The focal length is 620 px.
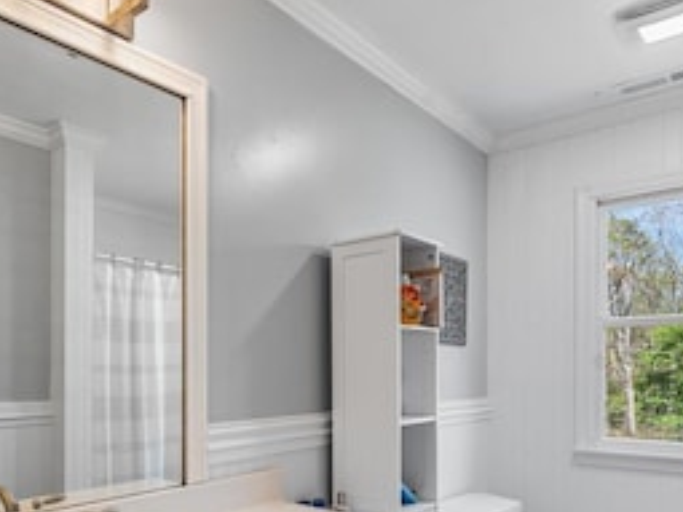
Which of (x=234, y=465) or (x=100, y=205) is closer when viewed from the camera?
(x=100, y=205)

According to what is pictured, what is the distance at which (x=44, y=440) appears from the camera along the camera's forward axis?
118 cm

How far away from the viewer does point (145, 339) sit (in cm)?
146

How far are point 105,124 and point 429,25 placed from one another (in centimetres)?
136

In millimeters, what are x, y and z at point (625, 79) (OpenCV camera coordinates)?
(1064, -660, 2967)

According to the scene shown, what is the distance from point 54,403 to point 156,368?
1.01ft

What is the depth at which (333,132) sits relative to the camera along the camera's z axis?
2294mm

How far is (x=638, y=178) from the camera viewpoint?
3.16 m

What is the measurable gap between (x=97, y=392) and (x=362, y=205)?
52.4 inches

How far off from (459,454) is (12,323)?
2.21m

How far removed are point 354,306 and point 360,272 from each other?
114mm

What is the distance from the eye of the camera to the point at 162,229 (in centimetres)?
156

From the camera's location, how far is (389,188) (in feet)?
8.46

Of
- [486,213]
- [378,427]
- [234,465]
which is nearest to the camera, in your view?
[234,465]

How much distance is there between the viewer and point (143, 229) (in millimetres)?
1504

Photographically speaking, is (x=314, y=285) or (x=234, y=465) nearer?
(x=234, y=465)

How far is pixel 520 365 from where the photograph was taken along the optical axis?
10.6ft

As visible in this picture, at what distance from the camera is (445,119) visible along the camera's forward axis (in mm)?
3057

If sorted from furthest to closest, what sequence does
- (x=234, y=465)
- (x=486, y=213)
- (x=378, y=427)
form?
(x=486, y=213), (x=378, y=427), (x=234, y=465)

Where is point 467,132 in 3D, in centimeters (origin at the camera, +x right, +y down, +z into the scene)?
(52, -53, 324)

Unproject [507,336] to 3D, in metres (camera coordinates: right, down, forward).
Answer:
(0.76, 0.43, 3.29)

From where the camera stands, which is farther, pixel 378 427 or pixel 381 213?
pixel 381 213

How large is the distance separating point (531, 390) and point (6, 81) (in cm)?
269
